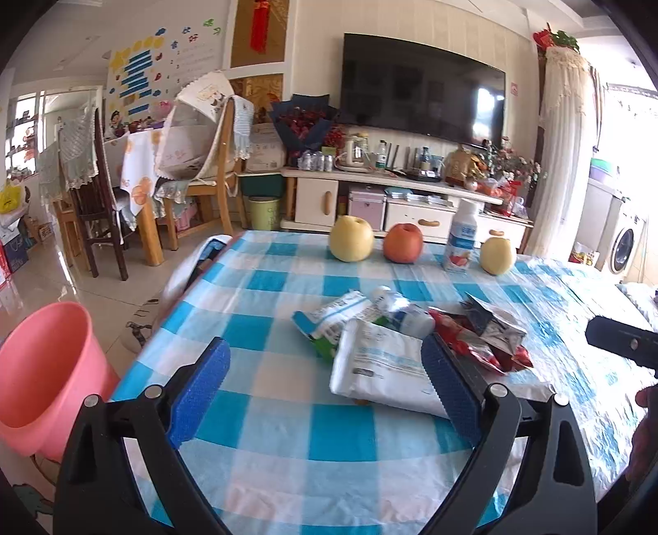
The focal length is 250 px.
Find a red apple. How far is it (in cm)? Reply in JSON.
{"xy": [403, 243], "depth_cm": 42.5}
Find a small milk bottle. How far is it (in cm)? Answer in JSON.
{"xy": [461, 239], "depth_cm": 40.1}
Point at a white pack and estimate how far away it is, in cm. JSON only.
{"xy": [383, 366], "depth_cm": 20.7}
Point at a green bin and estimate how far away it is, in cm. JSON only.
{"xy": [263, 212], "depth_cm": 158.6}
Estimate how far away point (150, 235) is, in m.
1.159
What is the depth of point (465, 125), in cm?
136.4
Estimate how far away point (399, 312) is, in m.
0.281
